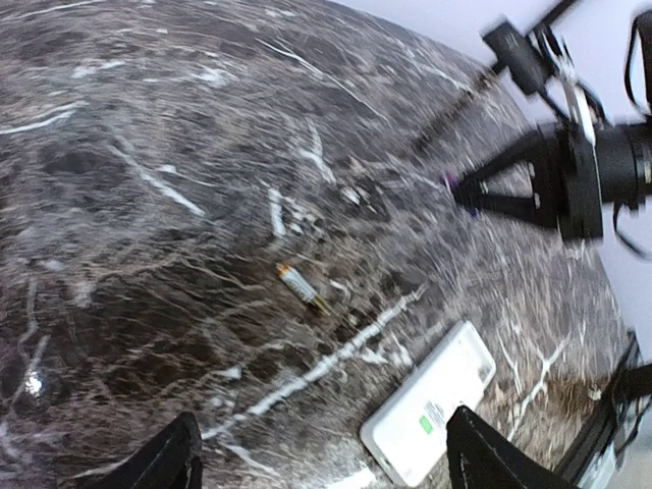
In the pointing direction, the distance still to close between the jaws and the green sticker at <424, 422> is 0.076 metres.
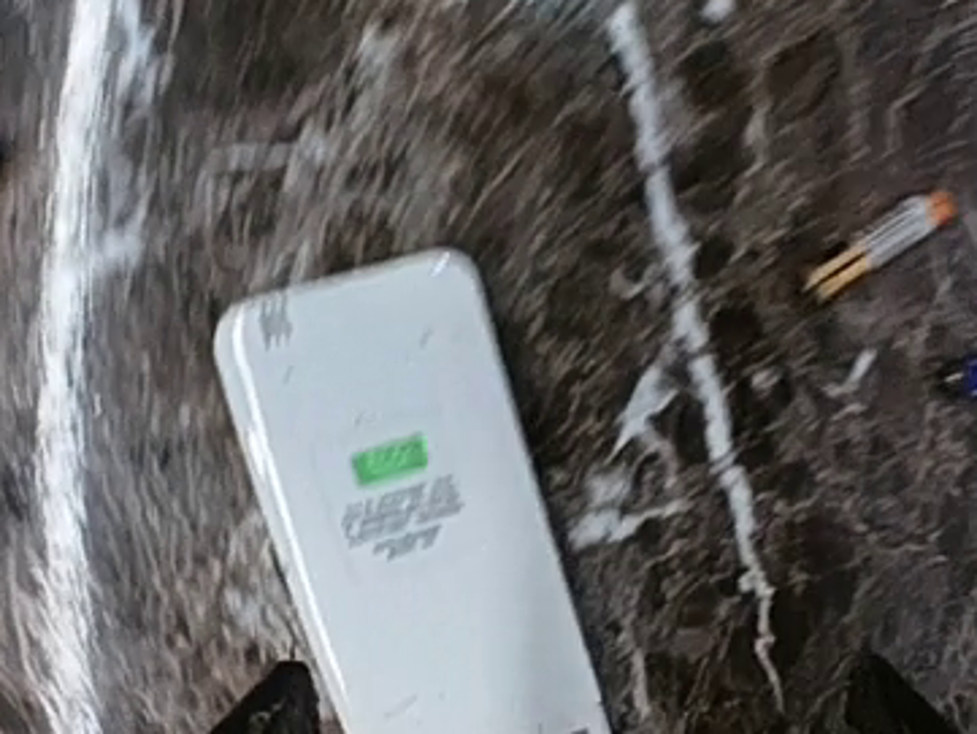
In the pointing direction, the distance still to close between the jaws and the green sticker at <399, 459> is 0.078 metres.
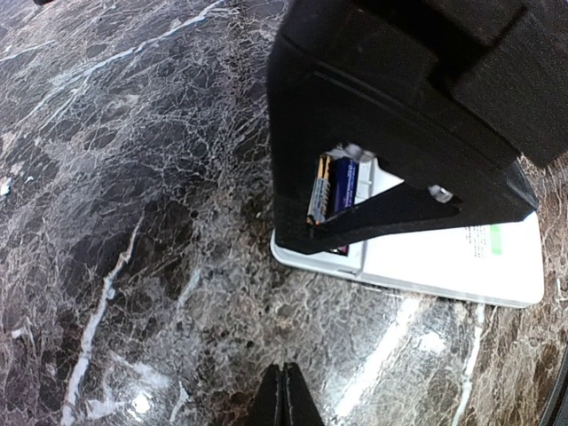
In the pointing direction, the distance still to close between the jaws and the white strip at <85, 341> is 0.010 metres.
